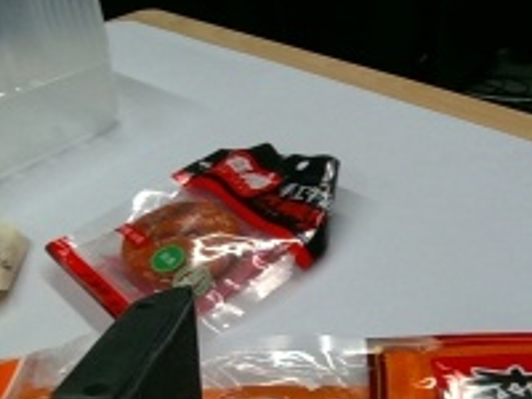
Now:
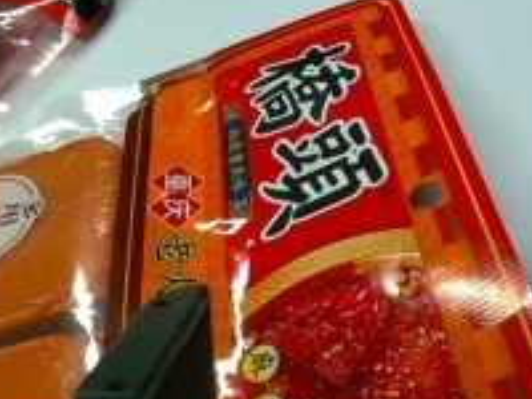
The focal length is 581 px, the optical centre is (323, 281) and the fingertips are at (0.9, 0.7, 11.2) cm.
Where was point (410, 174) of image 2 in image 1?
out of view
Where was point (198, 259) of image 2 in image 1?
out of view
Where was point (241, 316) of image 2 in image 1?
out of view
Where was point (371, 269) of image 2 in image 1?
out of view
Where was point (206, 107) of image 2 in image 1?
[424, 384]
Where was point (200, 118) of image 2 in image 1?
[420, 392]
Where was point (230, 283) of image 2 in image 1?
out of view
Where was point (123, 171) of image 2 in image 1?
out of view
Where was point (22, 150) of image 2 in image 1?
[272, 372]
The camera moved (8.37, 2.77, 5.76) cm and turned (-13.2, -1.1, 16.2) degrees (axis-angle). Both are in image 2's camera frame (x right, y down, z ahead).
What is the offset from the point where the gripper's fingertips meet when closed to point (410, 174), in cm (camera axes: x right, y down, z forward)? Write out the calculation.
Match in image 1: out of view, so can't triangulate
Depth ~ 13.1 cm
Right of the camera = (x - centre x) * depth / focal length = (410 - 323) * 13.1 / 581 = 2.0 cm
Down from the camera = (y - centre y) * depth / focal length = (174 - 281) * 13.1 / 581 = -2.4 cm
Offset = (right, down, depth) - fingertips = (2.0, -2.4, 13.1) - (0.9, 0.7, 11.2) = (1.1, -3.1, 1.9) cm
Between the fingers? no
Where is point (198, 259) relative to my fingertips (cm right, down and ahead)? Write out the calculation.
Match in image 1: out of view, so can't triangulate
Depth ~ 14.1 cm
Right of the camera = (x - centre x) * depth / focal length = (198 - 323) * 14.1 / 581 = -3.0 cm
Down from the camera = (y - centre y) * depth / focal length = (259 - 281) * 14.1 / 581 = -0.5 cm
Offset = (right, down, depth) - fingertips = (-3.0, -0.5, 14.1) - (0.9, 0.7, 11.2) = (-3.9, -1.2, 2.9) cm
Between the fingers? no
